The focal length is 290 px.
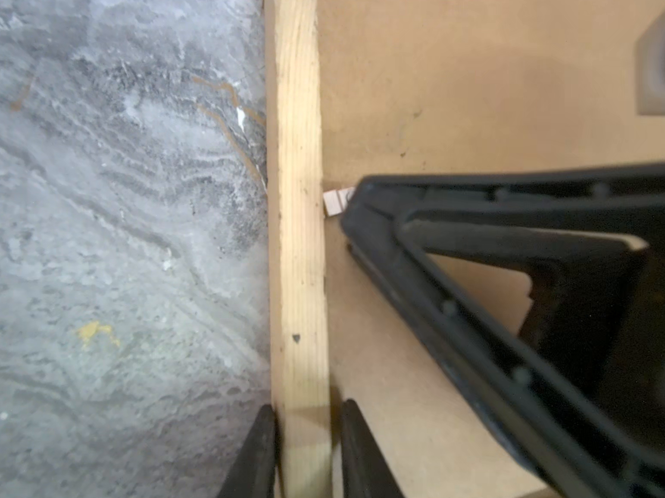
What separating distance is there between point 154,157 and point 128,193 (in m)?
0.014

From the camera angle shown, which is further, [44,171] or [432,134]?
[432,134]

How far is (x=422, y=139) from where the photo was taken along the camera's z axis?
0.117m

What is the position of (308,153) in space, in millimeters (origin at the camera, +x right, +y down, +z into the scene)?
(-8, -27, 89)

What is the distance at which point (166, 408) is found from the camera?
0.287 feet

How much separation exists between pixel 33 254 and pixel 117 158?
36mm

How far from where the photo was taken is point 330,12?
0.107 meters

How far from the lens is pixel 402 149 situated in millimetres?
113

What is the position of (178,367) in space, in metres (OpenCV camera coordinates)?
(-0.050, 0.036, 0.090)

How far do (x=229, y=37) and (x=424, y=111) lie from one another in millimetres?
78

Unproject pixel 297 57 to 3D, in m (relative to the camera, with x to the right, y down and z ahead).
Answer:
(-0.011, -0.055, 0.090)

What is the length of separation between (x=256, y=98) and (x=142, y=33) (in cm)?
4.1

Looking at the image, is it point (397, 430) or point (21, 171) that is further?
point (397, 430)

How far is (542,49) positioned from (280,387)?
17.3 centimetres

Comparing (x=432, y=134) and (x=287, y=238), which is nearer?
(x=287, y=238)

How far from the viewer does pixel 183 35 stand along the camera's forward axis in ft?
0.321

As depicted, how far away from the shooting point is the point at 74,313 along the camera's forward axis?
0.080 metres

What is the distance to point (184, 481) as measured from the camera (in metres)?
0.088

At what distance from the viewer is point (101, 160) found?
8.6 centimetres

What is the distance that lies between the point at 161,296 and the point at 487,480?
5.48 inches

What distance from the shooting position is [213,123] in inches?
3.91
